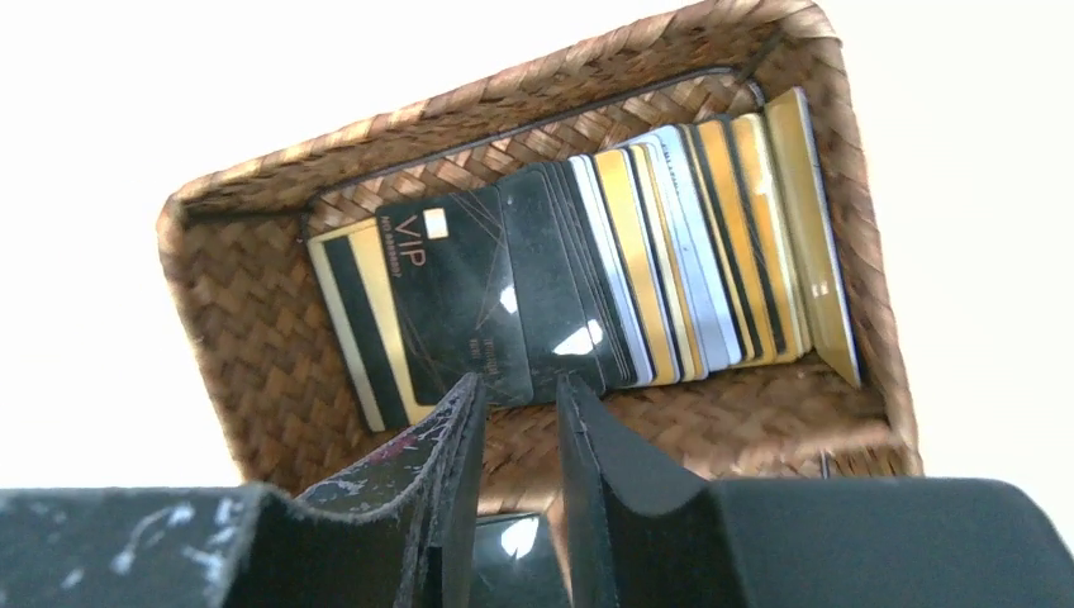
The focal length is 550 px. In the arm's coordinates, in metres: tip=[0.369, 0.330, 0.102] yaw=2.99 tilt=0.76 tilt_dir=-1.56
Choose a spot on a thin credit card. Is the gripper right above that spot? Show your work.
Thin credit card: at (557, 329)
Spot straight below the gripper: (548, 342)
Offset right in the picture ≈ 0.003 m
Offset up in the picture ≈ 0.005 m
Picture right, in the arm's axes = (cos(yaw), sin(yaw)) = (cos(2.99), sin(2.99)) = (-0.989, 0.151)
Picture up, in the arm's axes = (-sin(yaw), cos(yaw)) = (-0.151, -0.989)
Move = offset right · picture right + offset up · picture up = 0.003 · (-0.989, 0.151) + 0.005 · (-0.151, -0.989) = (-0.004, -0.004) m
New position = tip + move = (0.369, 0.330) + (-0.004, -0.004) = (0.365, 0.326) m
Length of the move = √((-0.004)² + (-0.004)²) = 0.006 m
Lined up (within 0.02 m)? 0.006 < 0.02, so yes
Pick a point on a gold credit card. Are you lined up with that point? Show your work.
Gold credit card: at (613, 170)
Spot straight below the gripper: (548, 342)
Offset right in the picture ≈ 0.023 m
Offset up in the picture ≈ 0.063 m
Picture right, in the arm's axes = (cos(yaw), sin(yaw)) = (cos(2.99), sin(2.99)) = (-0.989, 0.151)
Picture up, in the arm's axes = (-sin(yaw), cos(yaw)) = (-0.151, -0.989)
Move = offset right · picture right + offset up · picture up = 0.023 · (-0.989, 0.151) + 0.063 · (-0.151, -0.989) = (-0.032, -0.059) m
New position = tip + move = (0.369, 0.330) + (-0.032, -0.059) = (0.337, 0.271) m
Length of the move = √((-0.032)² + (-0.059)²) = 0.067 m
Lined up (within 0.02 m)? 0.067 ≥ 0.02, so no
